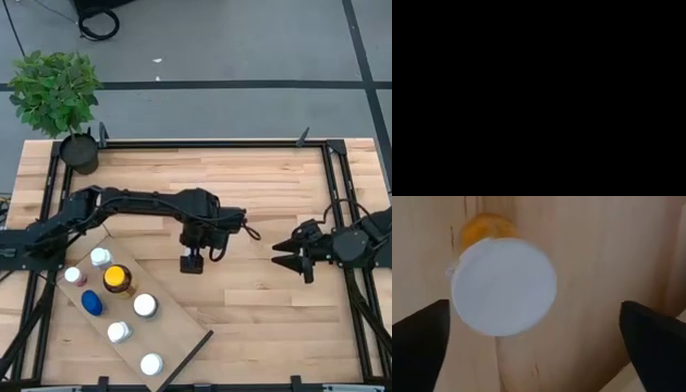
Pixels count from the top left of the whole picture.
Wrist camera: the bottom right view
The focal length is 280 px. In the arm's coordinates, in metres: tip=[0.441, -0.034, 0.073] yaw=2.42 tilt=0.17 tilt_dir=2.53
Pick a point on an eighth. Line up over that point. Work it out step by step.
Eighth: pixel (502, 285)
Spot straight below the gripper: (534, 303)
Offset right in the image ~ -0.013 m
Offset up in the image ~ 0.010 m
Image right, in the arm's axes = (cos(yaw), sin(yaw)) = (cos(2.42), sin(2.42)) = (-0.751, 0.661)
Image up, in the arm's axes = (-sin(yaw), cos(yaw)) = (-0.661, -0.751)
Move = offset right * image right + offset up * image up = -0.013 * (-0.751, 0.661) + 0.010 * (-0.661, -0.751) = (0.003, -0.016) m
New position = tip + move = (0.441, -0.034) + (0.003, -0.016) = (0.444, -0.050) m
Length of the move = sqrt(0.003**2 + (-0.016)**2) = 0.016 m
Lined up before the move (within 0.02 m)? 0.016 < 0.02, so yes
